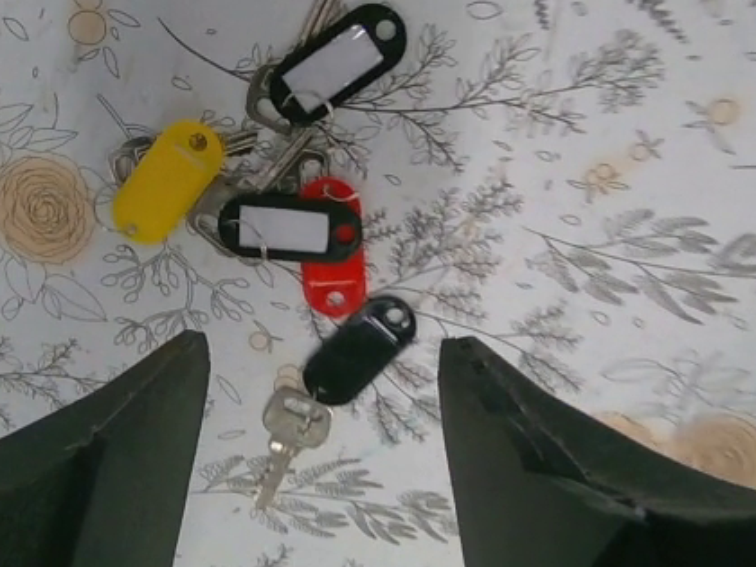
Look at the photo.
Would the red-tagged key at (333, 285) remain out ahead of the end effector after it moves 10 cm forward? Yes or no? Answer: No
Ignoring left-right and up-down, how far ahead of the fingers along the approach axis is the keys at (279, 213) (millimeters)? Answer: 81 mm
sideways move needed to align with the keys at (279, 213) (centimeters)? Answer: Left: 1.5 cm
